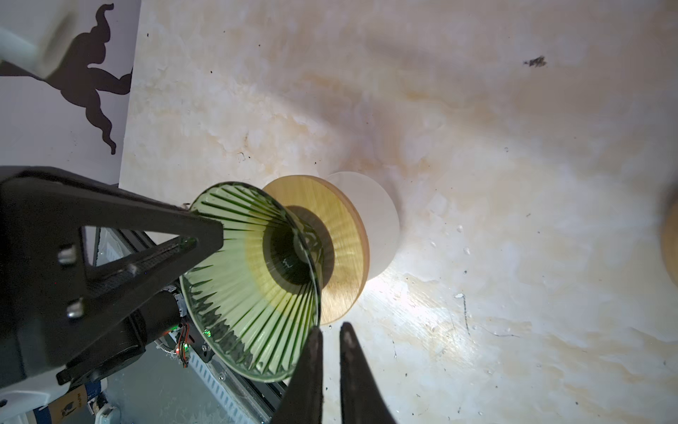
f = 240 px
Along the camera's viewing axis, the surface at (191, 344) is 39.1 cm out.
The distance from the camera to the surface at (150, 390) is 49.4 cm.
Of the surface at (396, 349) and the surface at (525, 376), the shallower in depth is the surface at (525, 376).
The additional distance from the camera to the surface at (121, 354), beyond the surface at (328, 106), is 5.1 cm.
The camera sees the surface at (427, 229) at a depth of 21.8 cm.
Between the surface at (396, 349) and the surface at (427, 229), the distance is 12.2 cm.
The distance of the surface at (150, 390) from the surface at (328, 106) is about 64.1 cm.
